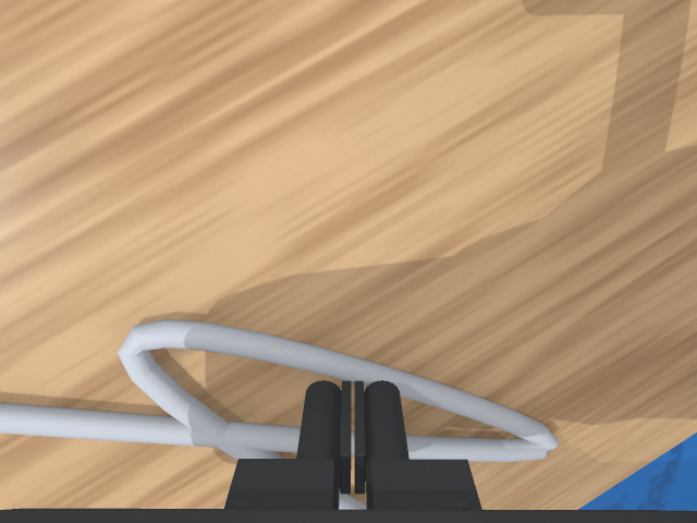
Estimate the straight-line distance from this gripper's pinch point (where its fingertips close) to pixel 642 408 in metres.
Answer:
0.108

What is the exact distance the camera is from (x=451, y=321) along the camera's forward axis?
5.73 inches

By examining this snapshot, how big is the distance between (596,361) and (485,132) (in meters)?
0.086

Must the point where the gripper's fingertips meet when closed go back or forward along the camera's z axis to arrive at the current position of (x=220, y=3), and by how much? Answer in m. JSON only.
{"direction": "back", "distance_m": 0.028}

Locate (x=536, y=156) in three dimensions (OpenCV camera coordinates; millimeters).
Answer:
(51, -28, 136)

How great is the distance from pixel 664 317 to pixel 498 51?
0.341 ft

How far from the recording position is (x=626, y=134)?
0.141 metres

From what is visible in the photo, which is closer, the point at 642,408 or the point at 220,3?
the point at 220,3

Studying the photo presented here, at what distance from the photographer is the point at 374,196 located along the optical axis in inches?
5.07

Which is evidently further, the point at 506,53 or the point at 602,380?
the point at 602,380

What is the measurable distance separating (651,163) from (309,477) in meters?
0.127

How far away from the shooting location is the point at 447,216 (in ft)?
0.444

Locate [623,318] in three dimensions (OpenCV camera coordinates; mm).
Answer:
(87, 18, 161)

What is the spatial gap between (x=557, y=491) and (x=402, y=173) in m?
0.128

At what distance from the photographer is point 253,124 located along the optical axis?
0.382 feet

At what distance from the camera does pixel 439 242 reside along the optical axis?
13.7cm

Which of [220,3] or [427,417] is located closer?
[220,3]

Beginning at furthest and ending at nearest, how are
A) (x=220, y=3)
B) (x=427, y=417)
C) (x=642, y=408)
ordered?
1. (x=642, y=408)
2. (x=427, y=417)
3. (x=220, y=3)

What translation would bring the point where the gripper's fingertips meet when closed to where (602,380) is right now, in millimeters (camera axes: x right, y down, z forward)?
(82, 3, 30)

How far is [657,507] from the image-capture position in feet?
0.640

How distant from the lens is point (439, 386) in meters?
0.146

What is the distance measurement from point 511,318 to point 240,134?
0.093 metres

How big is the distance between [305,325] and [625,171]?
101 mm

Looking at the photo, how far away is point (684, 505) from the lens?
19.9 cm

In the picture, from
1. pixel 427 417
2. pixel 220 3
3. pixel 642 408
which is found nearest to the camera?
pixel 220 3

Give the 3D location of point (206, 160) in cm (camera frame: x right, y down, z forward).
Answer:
(-3.3, -2.3, 11.6)
